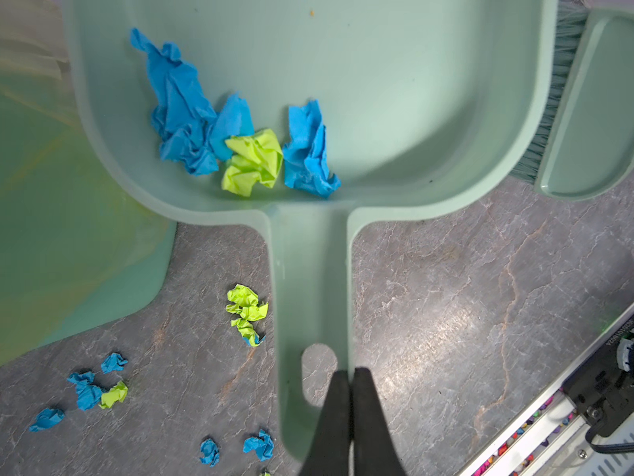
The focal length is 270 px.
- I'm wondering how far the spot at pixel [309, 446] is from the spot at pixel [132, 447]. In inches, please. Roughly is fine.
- 16 inches
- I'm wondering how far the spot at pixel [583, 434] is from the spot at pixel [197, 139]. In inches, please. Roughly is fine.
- 19 inches
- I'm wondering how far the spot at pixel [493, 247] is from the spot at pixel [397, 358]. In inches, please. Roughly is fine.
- 7 inches
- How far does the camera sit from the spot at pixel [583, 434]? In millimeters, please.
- 295 millimeters
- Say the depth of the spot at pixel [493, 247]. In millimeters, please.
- 315 millimeters
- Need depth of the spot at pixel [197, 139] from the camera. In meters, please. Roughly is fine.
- 0.12 meters
